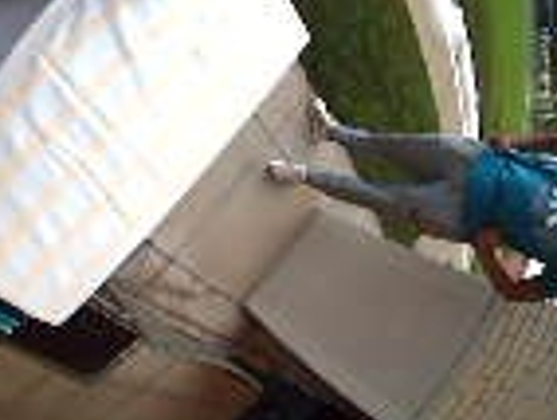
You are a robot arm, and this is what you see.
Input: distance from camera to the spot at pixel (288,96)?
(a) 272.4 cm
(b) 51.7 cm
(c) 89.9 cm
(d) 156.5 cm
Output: d
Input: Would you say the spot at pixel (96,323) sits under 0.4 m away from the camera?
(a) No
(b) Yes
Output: a
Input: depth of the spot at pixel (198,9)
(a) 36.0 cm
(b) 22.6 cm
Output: a
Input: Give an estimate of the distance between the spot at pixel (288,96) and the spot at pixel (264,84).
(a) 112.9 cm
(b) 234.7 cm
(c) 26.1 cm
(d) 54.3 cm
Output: a
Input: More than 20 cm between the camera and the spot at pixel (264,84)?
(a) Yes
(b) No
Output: a
